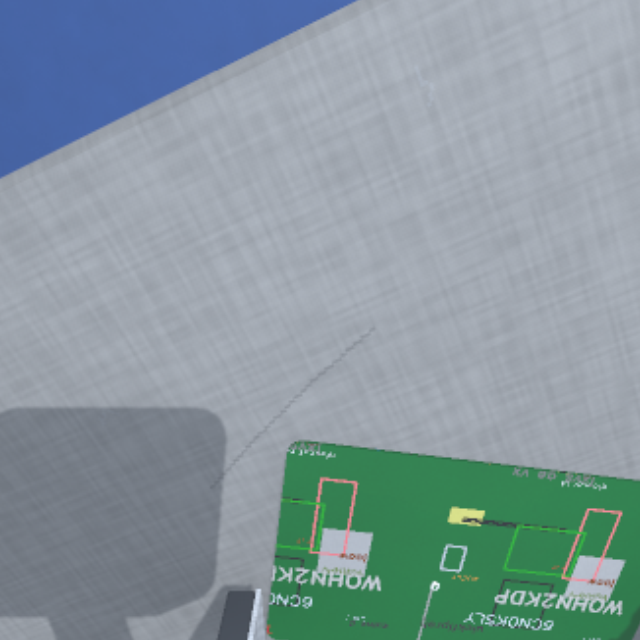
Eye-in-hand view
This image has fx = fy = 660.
<question>Quick one: gripper-relative move to the card, all three components?</question>
<answer>left 1 mm, then up 11 mm, then forward 7 mm</answer>
<question>how much sideways and how much vertical for the gripper to target the surface at (554, 160)
Options: right 7 mm, then up 92 mm | right 7 mm, then down 92 mm</question>
<answer>right 7 mm, then up 92 mm</answer>
<question>Tell me the sideways distance I'd have to cover to line up with the surface at (99, 187).
Options: left 67 mm | right 67 mm</question>
<answer>left 67 mm</answer>
